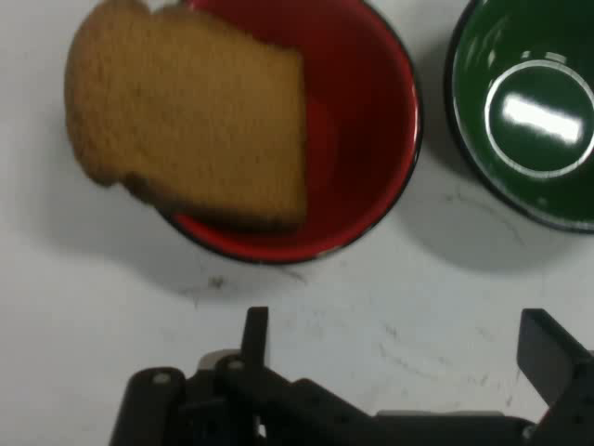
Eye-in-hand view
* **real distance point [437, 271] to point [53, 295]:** 229 mm
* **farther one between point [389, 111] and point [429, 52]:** Point [429, 52]
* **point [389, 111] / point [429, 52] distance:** 77 mm
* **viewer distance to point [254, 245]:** 280 mm
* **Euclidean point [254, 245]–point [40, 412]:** 168 mm
